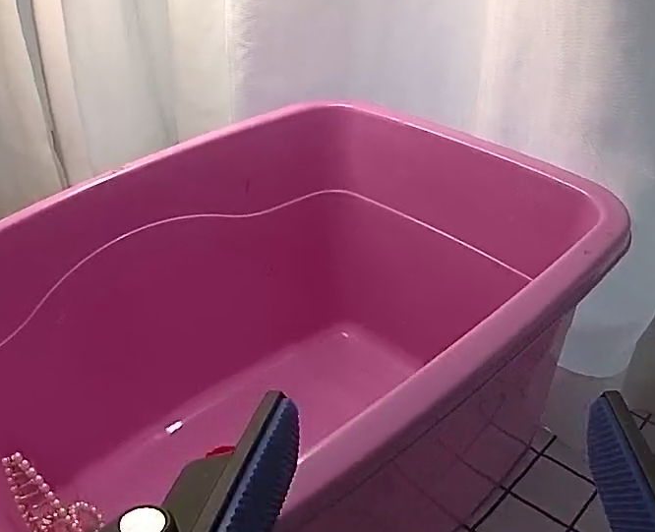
> which is nearer, the spot at pixel (526, 420) or the spot at pixel (591, 29)
spot at pixel (591, 29)
> which is nearer, the spot at pixel (572, 488) or the spot at pixel (20, 22)
spot at pixel (572, 488)
> which is nearer, the spot at pixel (259, 136) or the spot at pixel (631, 284)
spot at pixel (631, 284)
> So how far away from us is the spot at pixel (463, 201) in this picture? Answer in cm.
35.9
> what is distance between the spot at pixel (572, 488) and the spot at pixel (631, 284)
Answer in cm.
14.2
